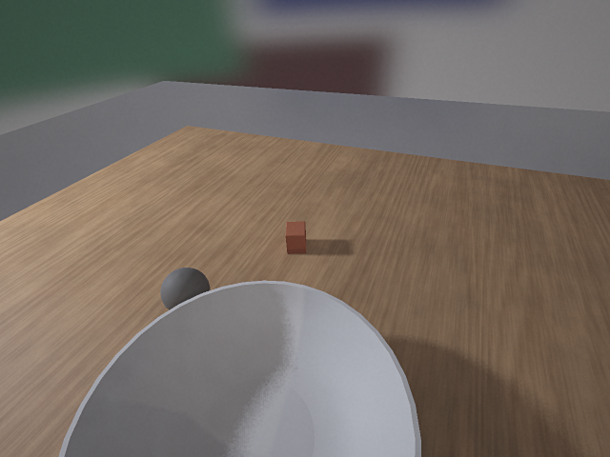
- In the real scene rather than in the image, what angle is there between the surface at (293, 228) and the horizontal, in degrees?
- 0 degrees
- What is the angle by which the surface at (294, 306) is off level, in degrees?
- 60 degrees
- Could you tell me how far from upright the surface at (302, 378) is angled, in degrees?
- 83 degrees
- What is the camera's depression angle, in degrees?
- 38 degrees
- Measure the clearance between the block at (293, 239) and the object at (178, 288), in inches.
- 3.6 inches
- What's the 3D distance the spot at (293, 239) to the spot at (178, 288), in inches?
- 5.0 inches
